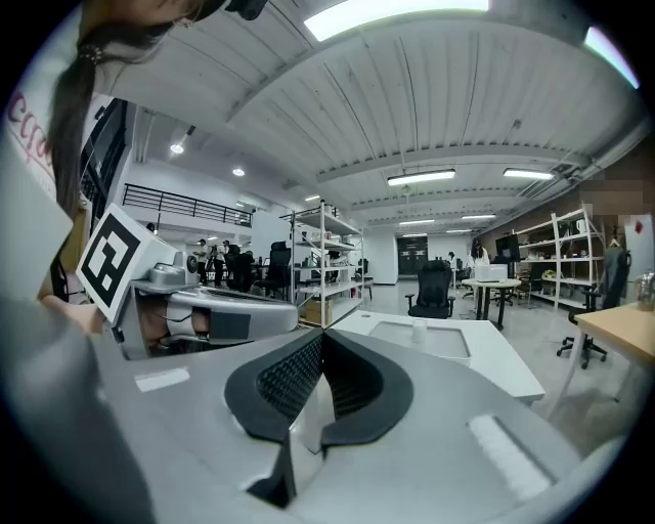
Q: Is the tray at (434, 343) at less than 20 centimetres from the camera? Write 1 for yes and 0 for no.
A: 0
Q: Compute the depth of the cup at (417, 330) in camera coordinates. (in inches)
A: Approx. 16.4 inches
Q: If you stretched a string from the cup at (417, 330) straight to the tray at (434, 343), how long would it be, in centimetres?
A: Approx. 8.1 centimetres
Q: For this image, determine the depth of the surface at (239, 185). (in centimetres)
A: Approx. 528.0 centimetres
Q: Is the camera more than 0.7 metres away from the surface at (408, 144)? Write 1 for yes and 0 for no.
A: 1
